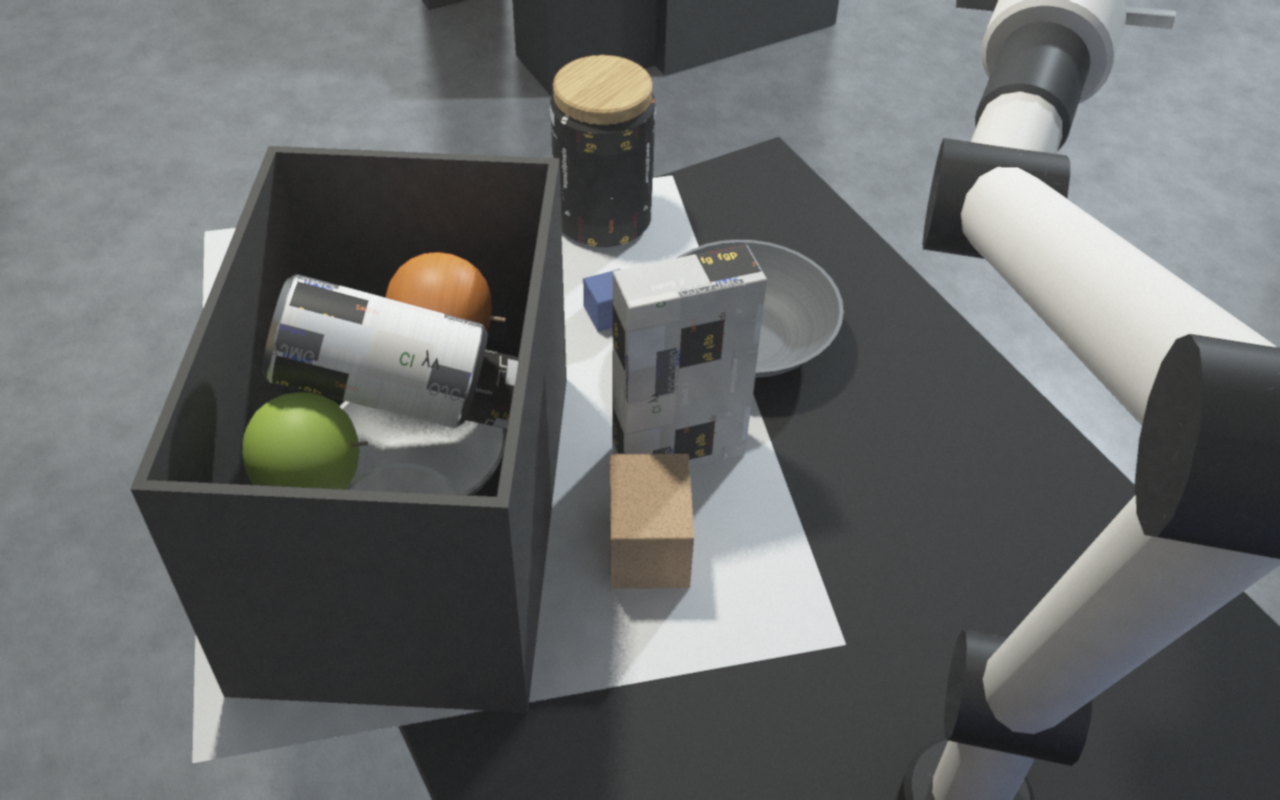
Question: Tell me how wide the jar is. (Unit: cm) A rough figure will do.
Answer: Looks like 9 cm.

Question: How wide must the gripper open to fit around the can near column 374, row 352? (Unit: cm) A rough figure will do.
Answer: 6 cm or so.

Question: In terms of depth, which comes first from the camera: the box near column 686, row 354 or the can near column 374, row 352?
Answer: The can is nearer.

